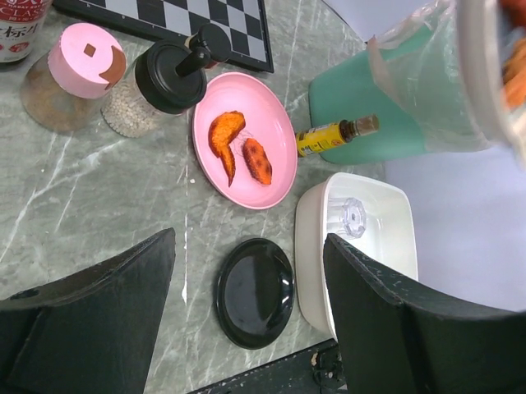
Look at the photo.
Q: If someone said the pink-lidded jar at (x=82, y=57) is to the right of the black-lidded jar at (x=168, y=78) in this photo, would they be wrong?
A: yes
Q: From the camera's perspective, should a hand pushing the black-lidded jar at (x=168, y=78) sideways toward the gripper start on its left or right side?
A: left
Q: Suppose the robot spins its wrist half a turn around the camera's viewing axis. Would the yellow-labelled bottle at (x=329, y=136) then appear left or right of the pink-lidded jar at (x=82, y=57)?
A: left
